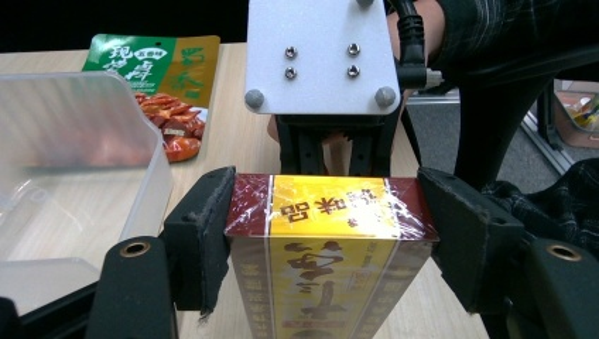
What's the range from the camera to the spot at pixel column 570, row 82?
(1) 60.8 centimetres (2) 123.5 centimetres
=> (2) 123.5 centimetres
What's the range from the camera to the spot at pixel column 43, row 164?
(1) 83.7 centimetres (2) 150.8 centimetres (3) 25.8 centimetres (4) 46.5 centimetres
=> (3) 25.8 centimetres
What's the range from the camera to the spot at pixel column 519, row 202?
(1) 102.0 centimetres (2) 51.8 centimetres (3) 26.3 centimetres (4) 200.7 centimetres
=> (3) 26.3 centimetres
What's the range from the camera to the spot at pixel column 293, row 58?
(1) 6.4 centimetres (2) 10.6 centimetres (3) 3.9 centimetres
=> (2) 10.6 centimetres
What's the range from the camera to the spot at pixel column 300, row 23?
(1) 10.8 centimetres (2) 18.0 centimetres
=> (1) 10.8 centimetres
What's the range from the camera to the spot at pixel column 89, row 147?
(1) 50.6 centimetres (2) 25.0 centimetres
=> (2) 25.0 centimetres
